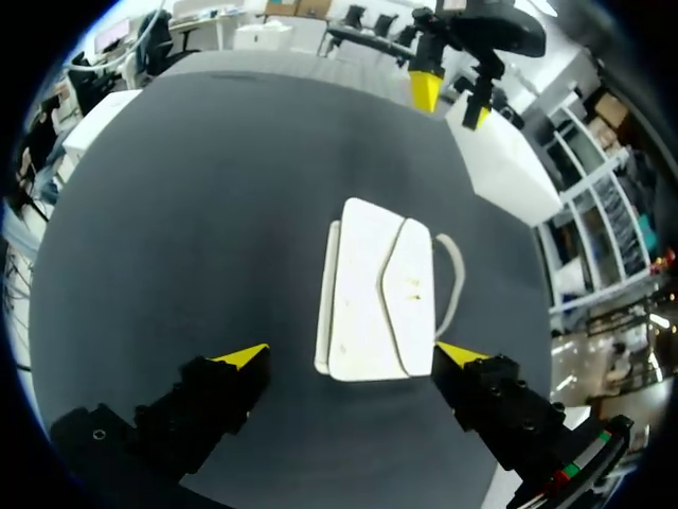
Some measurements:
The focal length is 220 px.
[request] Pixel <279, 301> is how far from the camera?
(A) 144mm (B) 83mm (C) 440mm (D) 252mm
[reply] (D) 252mm
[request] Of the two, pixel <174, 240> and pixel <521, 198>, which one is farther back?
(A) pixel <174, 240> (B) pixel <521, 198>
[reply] (B) pixel <521, 198>
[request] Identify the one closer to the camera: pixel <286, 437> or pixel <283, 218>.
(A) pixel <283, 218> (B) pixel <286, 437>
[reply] (B) pixel <286, 437>
